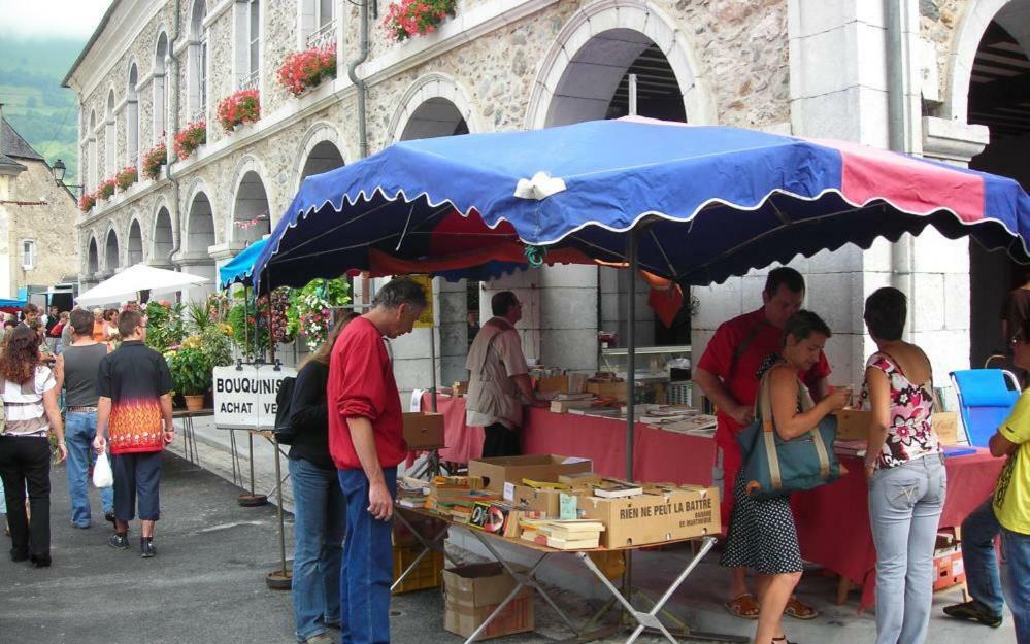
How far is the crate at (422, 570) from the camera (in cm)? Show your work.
Edge pixels: (393, 566), (444, 566)
Physical size ≈ 29.6 cm
Size in the image = 444 - 393 = 51 px
Focal length ≈ 980 px
Distance = focal length · physical size / size in the image = 980 · 29.6 / 51 = 568.8 cm
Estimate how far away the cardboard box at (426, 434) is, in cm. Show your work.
Edge pixels: (403, 431), (445, 431)
Physical size ≈ 26.8 cm
Size in the image = 445 - 403 = 42 px
Distance = focal length · physical size / size in the image = 980 · 26.8 / 42 = 625.3 cm
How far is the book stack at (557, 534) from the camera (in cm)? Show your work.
Edge pixels: (519, 535), (601, 534)
Physical size ≈ 33.0 cm
Size in the image = √((601 - 519)² + (535 - 534)²) = 82 px
Distance = focal length · physical size / size in the image = 980 · 33.0 / 82 = 394.4 cm
